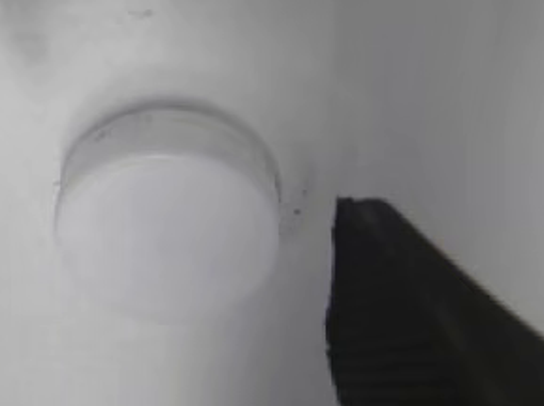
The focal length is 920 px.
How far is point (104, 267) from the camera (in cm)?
16.1
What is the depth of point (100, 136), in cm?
15.6
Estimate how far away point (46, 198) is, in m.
0.166
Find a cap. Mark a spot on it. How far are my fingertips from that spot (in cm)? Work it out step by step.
Where the fingertips would meet: pixel (154, 274), depth ~ 12.1 cm
Cap: pixel (168, 211), depth ~ 15.5 cm
Forward = object depth - fingertip depth = 15.5 - 12.1 = 3.4 cm
Right of the fingertips ~ 0.2 cm
Down from the fingertips ~ -0.3 cm
Total distance = sqrt(forward**2 + right**2 + down**2) = sqrt(3.4**2 + 0.2**2 + (-0.3)**2) = 3.4 cm
